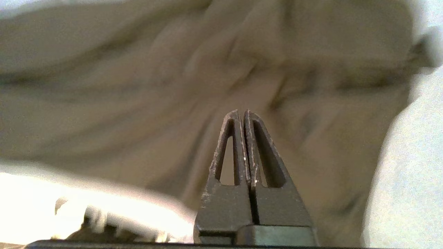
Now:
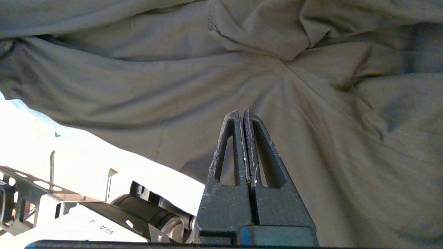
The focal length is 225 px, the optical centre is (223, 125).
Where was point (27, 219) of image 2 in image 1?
out of view
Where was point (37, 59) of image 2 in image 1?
out of view
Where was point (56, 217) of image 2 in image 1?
out of view
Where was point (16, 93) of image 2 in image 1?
out of view
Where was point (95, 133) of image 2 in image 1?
[47, 166]
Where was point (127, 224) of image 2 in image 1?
out of view
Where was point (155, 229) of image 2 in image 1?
out of view
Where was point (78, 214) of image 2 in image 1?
out of view
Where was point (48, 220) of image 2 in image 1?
out of view
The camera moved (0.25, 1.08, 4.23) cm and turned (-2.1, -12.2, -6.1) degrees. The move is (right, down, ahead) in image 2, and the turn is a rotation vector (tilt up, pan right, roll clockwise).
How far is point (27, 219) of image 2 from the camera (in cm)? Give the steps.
In image 1: out of view, so can't triangulate
Estimated depth: about 53.1 cm
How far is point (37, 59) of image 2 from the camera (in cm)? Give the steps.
In image 1: out of view, so can't triangulate
Estimated depth: about 33.7 cm
